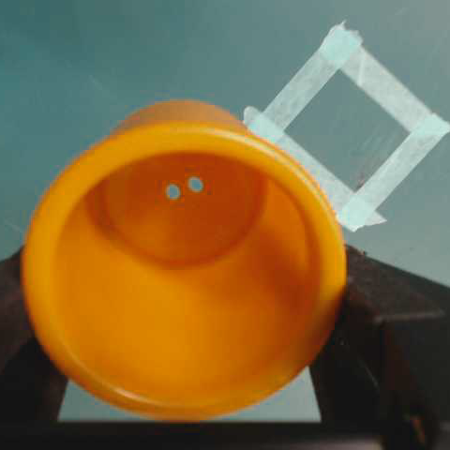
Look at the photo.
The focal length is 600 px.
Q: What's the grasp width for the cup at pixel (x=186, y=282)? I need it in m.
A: roughly 0.059 m
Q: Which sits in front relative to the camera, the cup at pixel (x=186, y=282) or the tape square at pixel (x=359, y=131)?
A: Looks like the cup.
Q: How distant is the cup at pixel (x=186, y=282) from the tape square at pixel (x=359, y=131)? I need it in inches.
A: 5.1 in or so.
